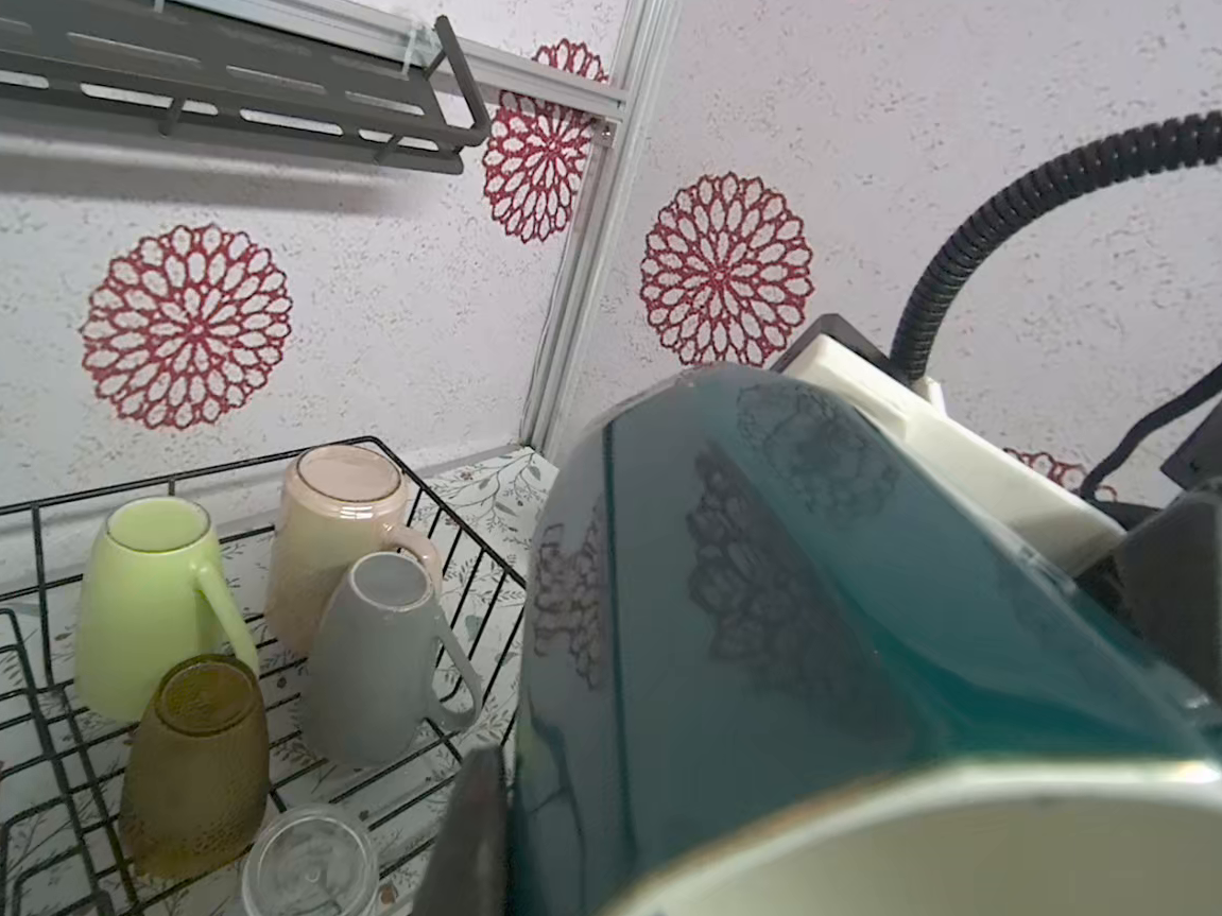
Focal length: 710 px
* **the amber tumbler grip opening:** 7 cm.
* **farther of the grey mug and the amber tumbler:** The grey mug.
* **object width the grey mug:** 10 cm.
